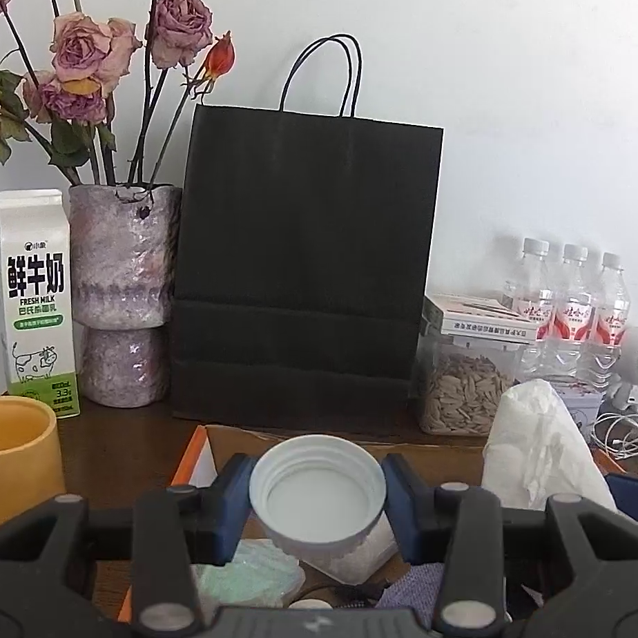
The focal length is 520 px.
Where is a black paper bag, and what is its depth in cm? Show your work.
Location: (309, 265)
Endpoints: (182, 217), (429, 245)
Size in the image = sqrt((429 - 182)^2 + (245 - 217)^2) = 249 px
Actual size ≈ 24.7 cm
Distance from the camera = focal length * actual size / size in the image = 520 * 24.7 / 249 = 51.6 cm
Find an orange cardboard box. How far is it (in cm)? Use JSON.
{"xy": [193, 458], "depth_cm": 32.7}
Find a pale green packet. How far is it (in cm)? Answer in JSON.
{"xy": [247, 579], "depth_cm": 24.6}
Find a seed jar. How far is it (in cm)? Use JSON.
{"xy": [465, 382], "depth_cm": 54.0}
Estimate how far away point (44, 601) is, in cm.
5.6
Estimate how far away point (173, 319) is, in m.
0.517
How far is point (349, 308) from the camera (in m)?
0.520
